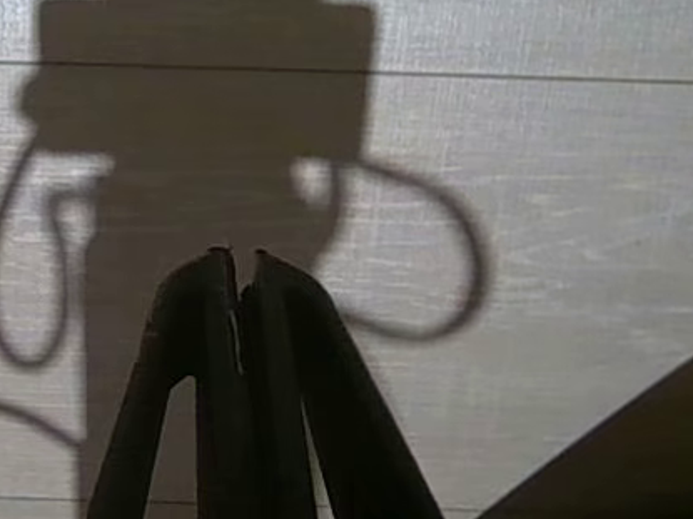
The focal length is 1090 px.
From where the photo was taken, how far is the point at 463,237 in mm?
462

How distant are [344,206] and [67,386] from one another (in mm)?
140

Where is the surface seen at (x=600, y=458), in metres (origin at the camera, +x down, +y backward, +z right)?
(0.090, -0.507, 0.110)

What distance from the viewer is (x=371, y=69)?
433mm

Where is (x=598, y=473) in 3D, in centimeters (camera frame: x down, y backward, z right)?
(9.7, -50.9, 11.0)

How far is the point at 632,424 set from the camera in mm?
504

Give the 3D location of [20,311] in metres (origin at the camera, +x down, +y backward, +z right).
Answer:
(0.021, -0.440, -0.137)

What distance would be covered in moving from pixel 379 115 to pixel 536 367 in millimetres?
133

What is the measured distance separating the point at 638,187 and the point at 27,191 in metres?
0.246

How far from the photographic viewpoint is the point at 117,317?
1.473ft

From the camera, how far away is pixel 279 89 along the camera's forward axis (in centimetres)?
42.9

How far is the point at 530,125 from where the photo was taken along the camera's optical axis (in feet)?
1.480

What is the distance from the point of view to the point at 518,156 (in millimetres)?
455

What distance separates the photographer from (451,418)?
49.0 centimetres

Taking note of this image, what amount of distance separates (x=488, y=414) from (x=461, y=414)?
0.012 meters

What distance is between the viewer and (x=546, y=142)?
45.4 centimetres
